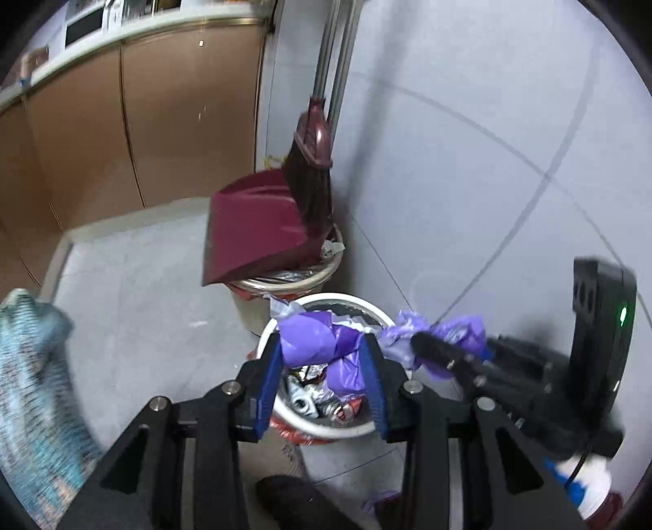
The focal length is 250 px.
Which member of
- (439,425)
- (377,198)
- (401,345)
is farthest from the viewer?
(377,198)

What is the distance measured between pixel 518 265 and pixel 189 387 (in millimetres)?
696

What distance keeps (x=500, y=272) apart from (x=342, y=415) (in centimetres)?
34.3

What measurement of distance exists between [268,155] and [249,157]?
0.696ft

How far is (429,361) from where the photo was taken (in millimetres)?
159

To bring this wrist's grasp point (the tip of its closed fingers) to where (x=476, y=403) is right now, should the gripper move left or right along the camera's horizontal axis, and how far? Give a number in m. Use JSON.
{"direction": "right", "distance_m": 0.052}

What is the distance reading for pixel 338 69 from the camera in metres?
0.283

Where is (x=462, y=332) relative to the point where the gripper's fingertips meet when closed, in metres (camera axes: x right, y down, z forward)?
(0.106, 0.009, 0.035)

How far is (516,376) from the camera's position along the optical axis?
110mm

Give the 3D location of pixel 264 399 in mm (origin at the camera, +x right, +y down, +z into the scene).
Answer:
(-20, 43, 77)

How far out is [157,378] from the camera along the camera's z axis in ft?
1.673

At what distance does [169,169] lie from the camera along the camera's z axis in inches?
27.76

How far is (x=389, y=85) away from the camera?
1.073 feet

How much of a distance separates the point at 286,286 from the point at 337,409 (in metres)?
0.243

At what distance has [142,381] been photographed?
49.1cm

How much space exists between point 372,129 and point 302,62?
29.8cm

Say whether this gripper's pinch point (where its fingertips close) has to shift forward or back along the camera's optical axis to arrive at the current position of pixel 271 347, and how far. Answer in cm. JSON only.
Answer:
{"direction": "back", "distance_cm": 2.4}

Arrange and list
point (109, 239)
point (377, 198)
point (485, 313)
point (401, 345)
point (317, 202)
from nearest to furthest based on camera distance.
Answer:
point (401, 345) → point (485, 313) → point (317, 202) → point (377, 198) → point (109, 239)

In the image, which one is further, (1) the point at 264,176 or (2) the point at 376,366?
(1) the point at 264,176

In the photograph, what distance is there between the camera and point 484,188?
0.236 metres

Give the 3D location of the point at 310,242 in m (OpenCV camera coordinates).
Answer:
(-0.022, -0.056, 0.427)

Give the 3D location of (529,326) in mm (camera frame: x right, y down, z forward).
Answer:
(231, 57, 204)

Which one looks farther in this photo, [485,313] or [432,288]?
[432,288]

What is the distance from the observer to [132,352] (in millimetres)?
530

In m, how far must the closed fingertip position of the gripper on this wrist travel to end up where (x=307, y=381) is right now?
0.379

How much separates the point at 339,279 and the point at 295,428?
0.435 m
